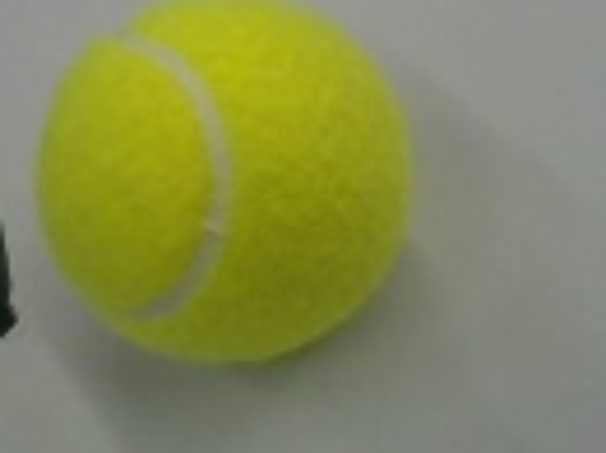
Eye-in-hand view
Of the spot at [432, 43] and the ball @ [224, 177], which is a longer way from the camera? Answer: The spot at [432, 43].
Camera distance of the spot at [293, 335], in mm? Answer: Maybe 172 millimeters.
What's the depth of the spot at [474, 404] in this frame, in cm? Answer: The depth is 18.5 centimeters.
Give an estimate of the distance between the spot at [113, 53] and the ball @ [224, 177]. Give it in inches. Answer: The distance is about 1.2 inches.
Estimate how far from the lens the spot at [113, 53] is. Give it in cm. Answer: It's 16.5 centimeters away.
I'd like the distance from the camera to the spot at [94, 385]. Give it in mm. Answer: The depth is 204 millimeters.
